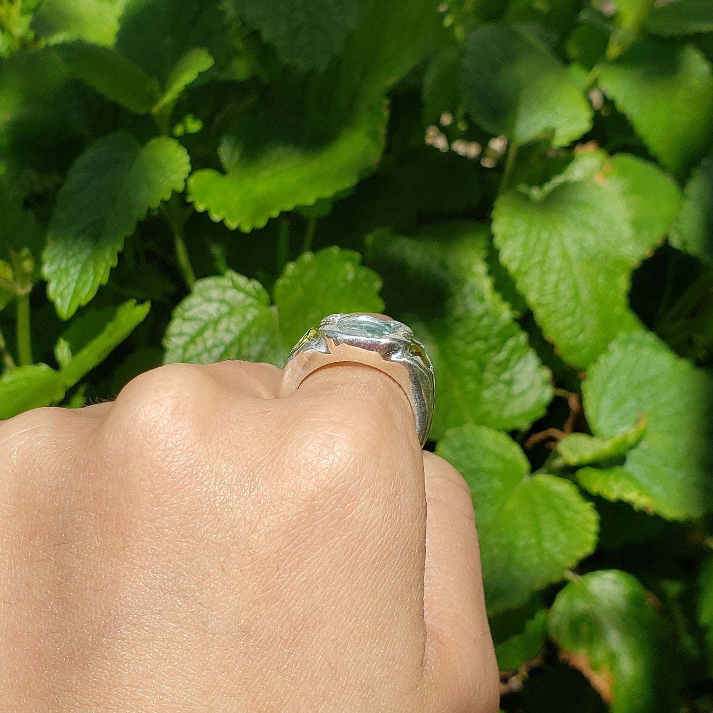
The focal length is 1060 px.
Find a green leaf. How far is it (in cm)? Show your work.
Position in the image: (584, 248)
Edges: (546, 336), (623, 156)
Span in pixels = sqrt((623 - 546)**2 + (336 - 156)**2) = 196 px
Physical span ~ 4.4 cm
Distance = focal length * physical span / span in pixels = 1060 * 4.4 / 196 = 23.8 cm
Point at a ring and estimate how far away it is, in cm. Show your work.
Position in the image: (369, 352)
Edges: (302, 338), (435, 379)
Span in pixels = sqrt((435 - 302)**2 + (379 - 338)**2) = 139 px
Physical span ~ 2.1 cm
Distance = focal length * physical span / span in pixels = 1060 * 2.1 / 139 = 16.0 cm
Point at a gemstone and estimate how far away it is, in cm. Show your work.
Position in the image: (368, 326)
Edges: (336, 323), (400, 329)
Span in pixels = sqrt((400 - 336)**2 + (329 - 323)**2) = 64 px
Physical span ~ 1.0 cm
Distance = focal length * physical span / span in pixels = 1060 * 1.0 / 64 = 16.6 cm
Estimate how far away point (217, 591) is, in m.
0.141
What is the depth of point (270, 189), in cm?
21.7
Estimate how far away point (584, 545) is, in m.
0.221
